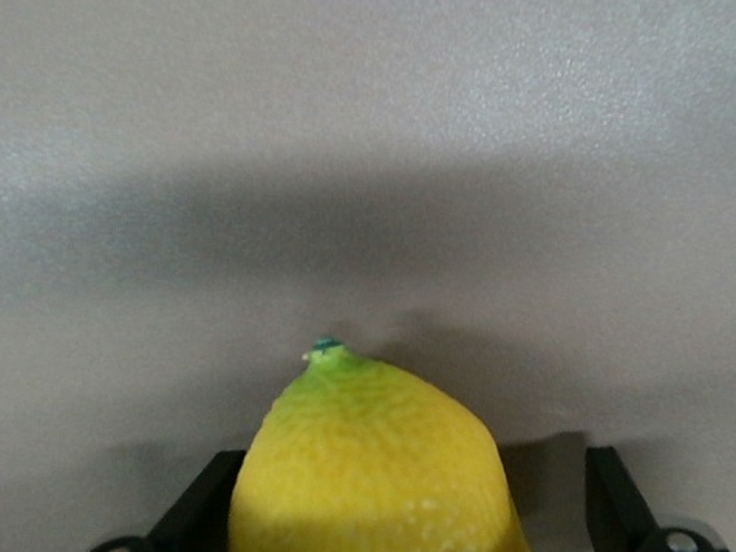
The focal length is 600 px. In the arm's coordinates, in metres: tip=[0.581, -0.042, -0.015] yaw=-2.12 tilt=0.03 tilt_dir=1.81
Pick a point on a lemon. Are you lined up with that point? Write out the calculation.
Lemon: pixel (373, 503)
Spot straight below the gripper: (418, 459)
Gap right in the picture ≈ -0.003 m
Gap up in the picture ≈ 0.022 m, ignoring height (the point only appears below the landing spot because of the viewpoint)
Picture right, in the arm's axes = (cos(yaw), sin(yaw)) = (cos(-2.12), sin(-2.12)) = (-0.522, -0.853)
Picture up, in the arm's axes = (-sin(yaw), cos(yaw)) = (0.853, -0.522)
Move = gap right * picture right + gap up * picture up = -0.003 * (-0.522, -0.853) + 0.022 * (0.853, -0.522) = (0.020, -0.009) m
New position = tip + move = (0.581, -0.042) + (0.020, -0.009) = (0.601, -0.051) m
Length of the move = sqrt(0.020^2 + (-0.009)^2) = 0.022 m
Lined up (within 0.02 m)? 0.022 >= 0.02, so no
